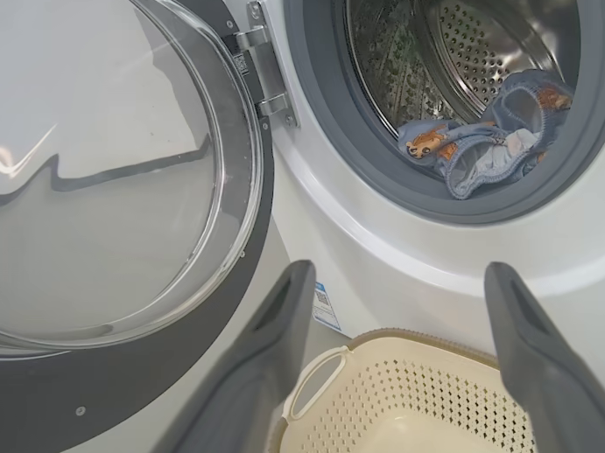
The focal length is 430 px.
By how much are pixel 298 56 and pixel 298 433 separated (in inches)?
16.64

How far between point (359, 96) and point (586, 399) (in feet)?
1.67

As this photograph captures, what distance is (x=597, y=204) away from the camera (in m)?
0.30

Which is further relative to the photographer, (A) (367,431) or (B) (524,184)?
(A) (367,431)

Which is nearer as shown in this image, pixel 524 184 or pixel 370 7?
pixel 524 184

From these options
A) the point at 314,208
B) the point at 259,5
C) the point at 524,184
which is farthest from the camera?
the point at 314,208

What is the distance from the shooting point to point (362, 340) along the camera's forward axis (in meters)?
0.55

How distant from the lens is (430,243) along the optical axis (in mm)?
474

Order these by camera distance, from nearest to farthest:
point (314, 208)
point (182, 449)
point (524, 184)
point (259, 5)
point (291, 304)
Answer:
1. point (182, 449)
2. point (291, 304)
3. point (524, 184)
4. point (259, 5)
5. point (314, 208)

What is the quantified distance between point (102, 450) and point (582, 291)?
0.70 metres

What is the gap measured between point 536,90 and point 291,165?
1.014ft

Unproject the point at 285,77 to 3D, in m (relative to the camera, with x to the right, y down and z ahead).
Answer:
(-0.018, -0.172, 0.511)

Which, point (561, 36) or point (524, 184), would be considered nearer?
point (524, 184)

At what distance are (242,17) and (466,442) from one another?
0.58 m

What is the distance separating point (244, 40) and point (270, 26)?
33mm

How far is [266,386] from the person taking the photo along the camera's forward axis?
0.262ft

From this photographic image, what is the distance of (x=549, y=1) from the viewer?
1.835 feet

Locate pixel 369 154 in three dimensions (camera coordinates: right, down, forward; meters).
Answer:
(0.075, -0.083, 0.491)

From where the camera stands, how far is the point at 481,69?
708 millimetres

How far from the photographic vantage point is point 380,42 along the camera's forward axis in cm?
68.3

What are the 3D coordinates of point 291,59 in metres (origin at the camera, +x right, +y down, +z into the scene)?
(-0.012, -0.185, 0.493)

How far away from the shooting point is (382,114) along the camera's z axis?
1.765ft

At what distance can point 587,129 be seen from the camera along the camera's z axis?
282mm
